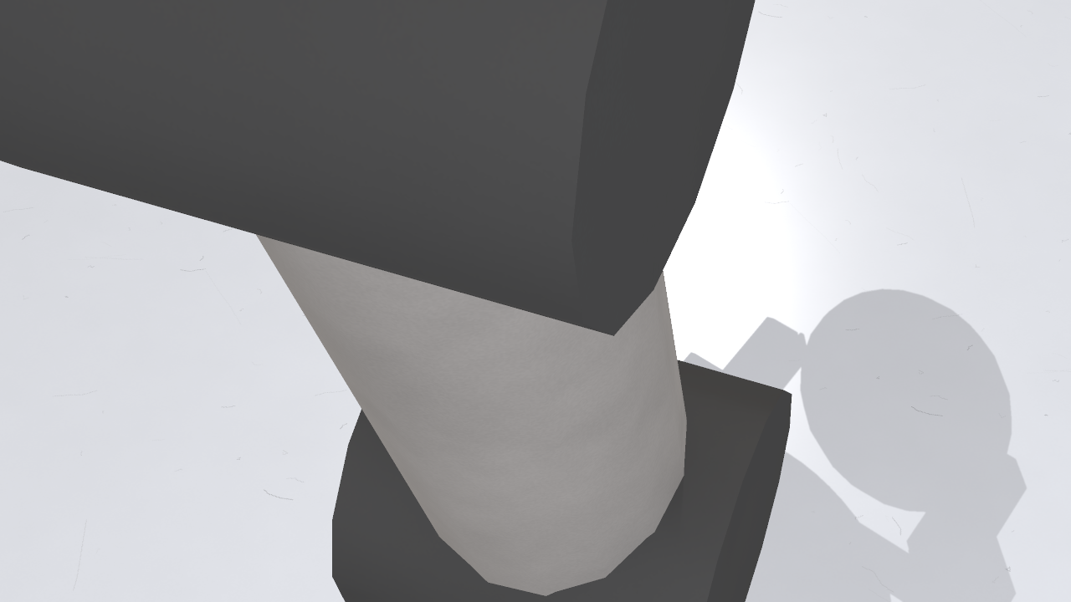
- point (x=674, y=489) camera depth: 17.4 inches
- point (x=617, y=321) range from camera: 10.2 inches
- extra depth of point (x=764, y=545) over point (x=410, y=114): 17.9 inches
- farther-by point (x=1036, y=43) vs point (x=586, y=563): 17.4 inches
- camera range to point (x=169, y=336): 29.5 inches
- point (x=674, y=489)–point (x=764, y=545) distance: 9.5 inches
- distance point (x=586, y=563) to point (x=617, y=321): 7.3 inches
